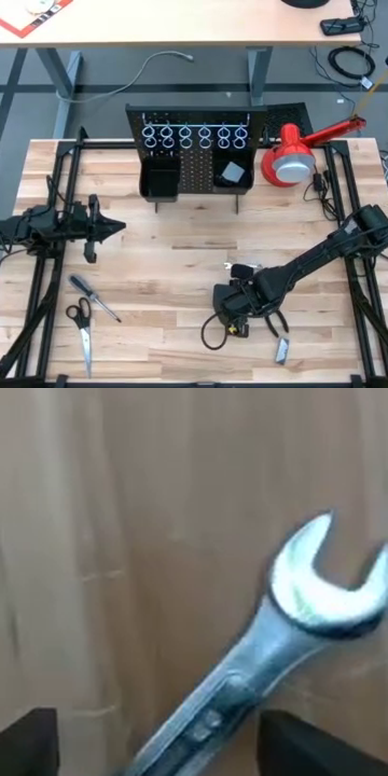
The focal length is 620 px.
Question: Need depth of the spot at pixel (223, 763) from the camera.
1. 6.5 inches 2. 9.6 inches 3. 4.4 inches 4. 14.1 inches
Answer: 3. 4.4 inches

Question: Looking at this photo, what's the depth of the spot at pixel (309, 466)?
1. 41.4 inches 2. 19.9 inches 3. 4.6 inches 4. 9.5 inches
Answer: 3. 4.6 inches

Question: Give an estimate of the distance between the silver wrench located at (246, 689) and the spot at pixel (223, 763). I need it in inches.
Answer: 0.6 inches

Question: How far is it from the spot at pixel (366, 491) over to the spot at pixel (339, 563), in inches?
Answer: 0.5 inches

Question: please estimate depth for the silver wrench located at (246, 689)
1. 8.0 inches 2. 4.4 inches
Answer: 2. 4.4 inches

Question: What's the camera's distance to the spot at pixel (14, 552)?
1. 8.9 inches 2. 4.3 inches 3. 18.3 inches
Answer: 2. 4.3 inches

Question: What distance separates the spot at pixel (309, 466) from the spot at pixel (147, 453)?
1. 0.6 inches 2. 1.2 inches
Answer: 2. 1.2 inches

